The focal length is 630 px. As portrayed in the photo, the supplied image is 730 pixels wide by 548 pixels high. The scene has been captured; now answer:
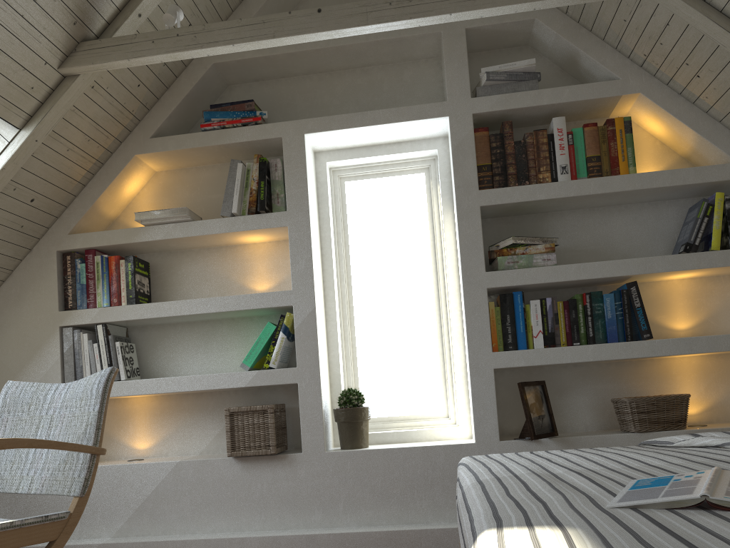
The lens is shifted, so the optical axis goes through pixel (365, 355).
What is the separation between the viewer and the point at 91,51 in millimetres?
2177

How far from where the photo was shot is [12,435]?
1.80 metres

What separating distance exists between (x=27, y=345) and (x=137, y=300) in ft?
1.70

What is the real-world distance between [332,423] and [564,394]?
3.27ft

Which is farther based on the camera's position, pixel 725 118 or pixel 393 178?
pixel 393 178

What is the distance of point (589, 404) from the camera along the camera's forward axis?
262 cm

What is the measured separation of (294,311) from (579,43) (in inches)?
61.6

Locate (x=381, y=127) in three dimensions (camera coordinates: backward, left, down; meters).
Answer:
(-2.61, -0.07, -0.95)

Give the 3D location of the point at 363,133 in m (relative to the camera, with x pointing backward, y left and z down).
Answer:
(-2.65, 0.00, -0.94)

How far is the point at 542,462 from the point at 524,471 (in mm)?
203

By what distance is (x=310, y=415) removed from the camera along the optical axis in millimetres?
2553

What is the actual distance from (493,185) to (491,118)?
0.97 ft

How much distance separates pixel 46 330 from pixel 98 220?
1.78ft

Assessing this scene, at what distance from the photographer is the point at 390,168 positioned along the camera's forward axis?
113 inches

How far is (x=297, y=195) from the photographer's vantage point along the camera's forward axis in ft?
8.56

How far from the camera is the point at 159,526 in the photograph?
2607 mm

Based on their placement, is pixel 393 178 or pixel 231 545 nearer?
pixel 231 545

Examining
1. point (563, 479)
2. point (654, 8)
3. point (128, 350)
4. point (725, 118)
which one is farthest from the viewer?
point (128, 350)

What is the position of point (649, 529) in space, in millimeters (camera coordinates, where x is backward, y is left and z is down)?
(-862, -391, 238)

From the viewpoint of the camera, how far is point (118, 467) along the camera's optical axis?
2.64m

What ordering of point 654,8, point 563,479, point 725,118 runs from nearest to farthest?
point 563,479, point 654,8, point 725,118

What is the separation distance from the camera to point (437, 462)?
8.13 feet
